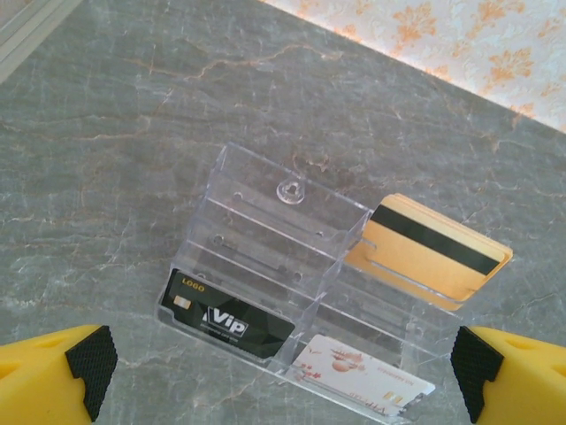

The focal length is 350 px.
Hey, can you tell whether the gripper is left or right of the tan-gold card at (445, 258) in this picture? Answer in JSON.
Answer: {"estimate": "left"}
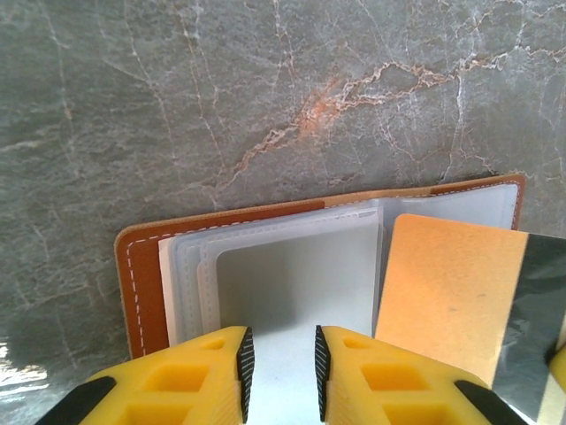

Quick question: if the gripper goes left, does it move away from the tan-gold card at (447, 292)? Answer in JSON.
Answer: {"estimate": true}
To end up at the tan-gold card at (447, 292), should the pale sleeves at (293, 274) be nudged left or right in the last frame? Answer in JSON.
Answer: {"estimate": "right"}
